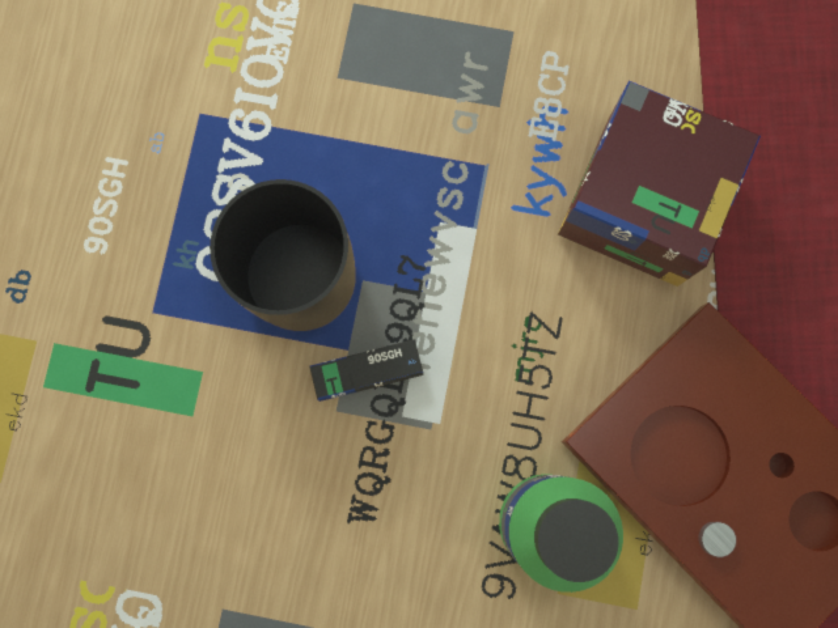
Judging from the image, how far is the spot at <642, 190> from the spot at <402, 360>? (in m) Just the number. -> 0.133
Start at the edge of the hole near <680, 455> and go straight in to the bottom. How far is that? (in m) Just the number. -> 0.006
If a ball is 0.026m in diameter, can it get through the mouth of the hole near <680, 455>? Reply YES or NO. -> YES
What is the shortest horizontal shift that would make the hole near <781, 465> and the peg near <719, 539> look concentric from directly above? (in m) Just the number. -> 0.046
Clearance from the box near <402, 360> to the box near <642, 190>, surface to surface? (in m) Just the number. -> 0.087
